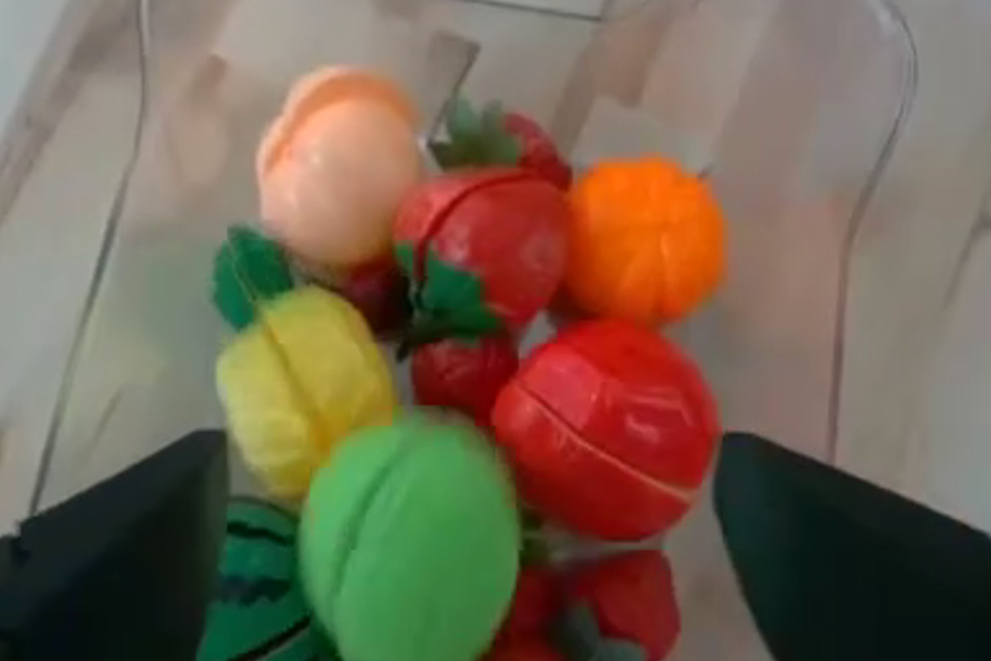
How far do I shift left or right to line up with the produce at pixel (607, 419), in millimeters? Should be 41mm right.
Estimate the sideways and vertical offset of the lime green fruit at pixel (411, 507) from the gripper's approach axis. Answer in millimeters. It's 8mm left and 47mm down in the gripper's frame.
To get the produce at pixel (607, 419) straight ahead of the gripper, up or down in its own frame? In the gripper's frame, the vertical direction toward the produce at pixel (607, 419) is down.
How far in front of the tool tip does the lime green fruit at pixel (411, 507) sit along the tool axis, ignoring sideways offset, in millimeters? 63mm or so.
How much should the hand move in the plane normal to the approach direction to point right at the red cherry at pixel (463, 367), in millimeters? The in-plane displacement from the gripper axis to the red cherry at pixel (463, 367) amounts to 7mm right and 34mm down.
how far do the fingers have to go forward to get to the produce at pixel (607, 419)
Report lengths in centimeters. 8.9cm from the fingertips.
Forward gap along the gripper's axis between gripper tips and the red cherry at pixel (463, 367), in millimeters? 112mm forward.
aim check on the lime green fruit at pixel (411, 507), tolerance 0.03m no
